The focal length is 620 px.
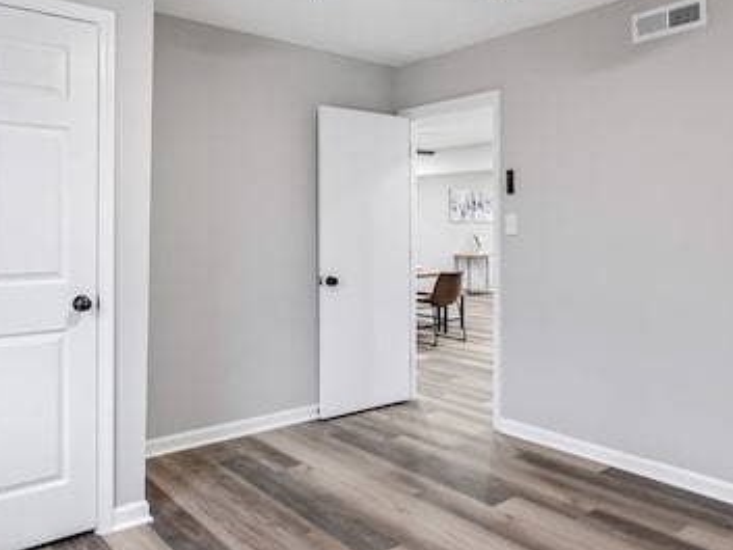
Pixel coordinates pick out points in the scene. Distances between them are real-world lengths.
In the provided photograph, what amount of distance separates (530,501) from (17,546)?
2161 millimetres

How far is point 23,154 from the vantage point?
2.28m

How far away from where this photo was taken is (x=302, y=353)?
13.5 ft

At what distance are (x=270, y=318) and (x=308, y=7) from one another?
1.88 meters

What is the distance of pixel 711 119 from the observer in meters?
2.98

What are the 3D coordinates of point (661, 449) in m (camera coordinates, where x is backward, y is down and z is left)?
(-3.26, 0.86, -1.47)

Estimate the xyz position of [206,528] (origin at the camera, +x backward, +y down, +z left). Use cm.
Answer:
(-268, 106, 68)

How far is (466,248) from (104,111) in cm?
902

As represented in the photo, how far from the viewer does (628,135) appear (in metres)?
3.30

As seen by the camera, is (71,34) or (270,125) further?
(270,125)

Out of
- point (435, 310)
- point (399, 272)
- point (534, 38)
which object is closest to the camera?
point (534, 38)

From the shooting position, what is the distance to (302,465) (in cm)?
337

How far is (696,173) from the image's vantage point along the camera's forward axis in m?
3.05

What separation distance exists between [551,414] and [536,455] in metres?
0.28

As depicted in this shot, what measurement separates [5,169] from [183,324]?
4.97 feet

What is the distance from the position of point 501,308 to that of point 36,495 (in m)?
2.69

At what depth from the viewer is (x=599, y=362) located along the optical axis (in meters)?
3.49

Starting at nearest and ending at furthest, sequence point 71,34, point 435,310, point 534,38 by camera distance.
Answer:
1. point 71,34
2. point 534,38
3. point 435,310

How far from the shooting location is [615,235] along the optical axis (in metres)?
3.38

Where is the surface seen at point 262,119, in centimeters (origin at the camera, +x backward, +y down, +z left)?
(-383, -99, 66)

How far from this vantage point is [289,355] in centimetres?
406

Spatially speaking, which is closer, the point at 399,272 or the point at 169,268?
the point at 169,268
